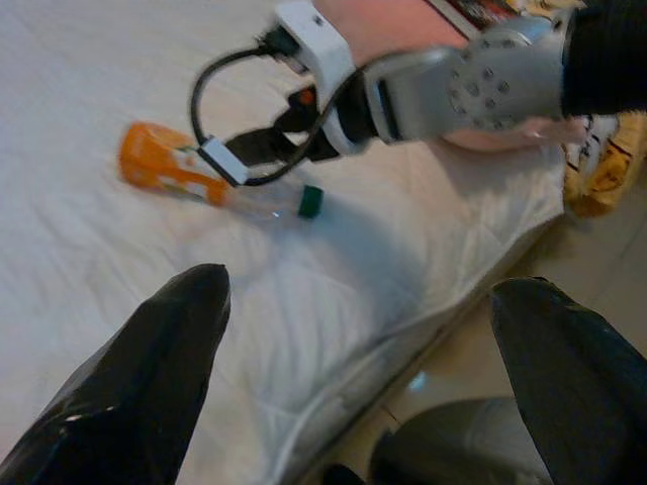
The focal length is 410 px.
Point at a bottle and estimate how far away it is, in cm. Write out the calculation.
Pixel: (158, 157)
Opposite edges: (122, 146), (318, 212)
Apparent span = √((318 - 122)² + (212 - 146)²) = 207 px
Real span ≈ 17.4 cm
Depth = focal length · real span / apparent span = 410 · 17.4 / 207 = 34.5 cm
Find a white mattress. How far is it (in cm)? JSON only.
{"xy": [419, 219], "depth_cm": 43.3}
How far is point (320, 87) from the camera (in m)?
0.289
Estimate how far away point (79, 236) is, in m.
0.301
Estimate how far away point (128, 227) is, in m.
0.316
